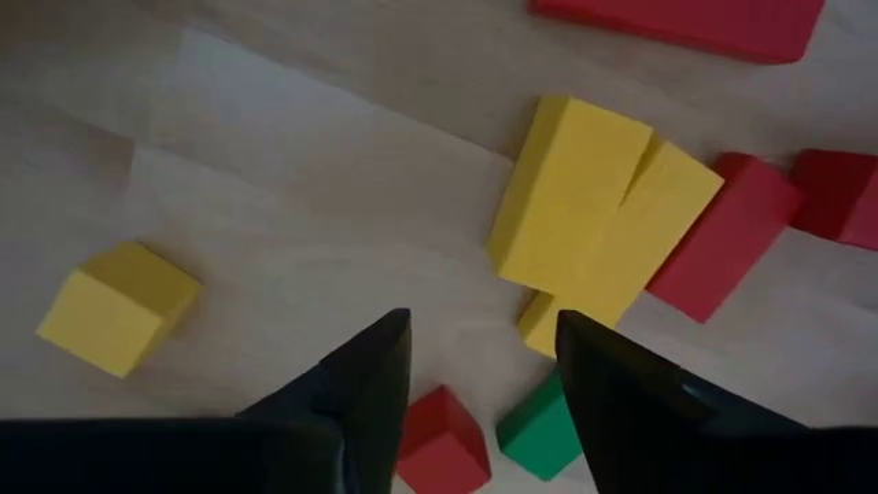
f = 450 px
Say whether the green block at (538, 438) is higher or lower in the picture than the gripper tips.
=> In the picture, the green block at (538, 438) appears lower than the gripper tips.
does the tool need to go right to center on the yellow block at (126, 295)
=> Nope
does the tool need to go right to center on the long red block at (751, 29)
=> Yep
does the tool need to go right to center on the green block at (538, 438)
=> Yep
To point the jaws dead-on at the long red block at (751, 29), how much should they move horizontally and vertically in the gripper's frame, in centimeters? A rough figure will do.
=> You'd move 9 cm right and 7 cm up.
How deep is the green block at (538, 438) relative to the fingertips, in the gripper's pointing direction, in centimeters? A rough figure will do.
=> The green block at (538, 438) is 5 cm ahead.
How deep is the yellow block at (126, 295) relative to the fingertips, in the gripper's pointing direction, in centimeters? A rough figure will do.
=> 3 cm.
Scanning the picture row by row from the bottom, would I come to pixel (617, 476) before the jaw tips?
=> Yep.
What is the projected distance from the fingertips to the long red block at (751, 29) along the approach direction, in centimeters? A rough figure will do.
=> Still 6 cm.
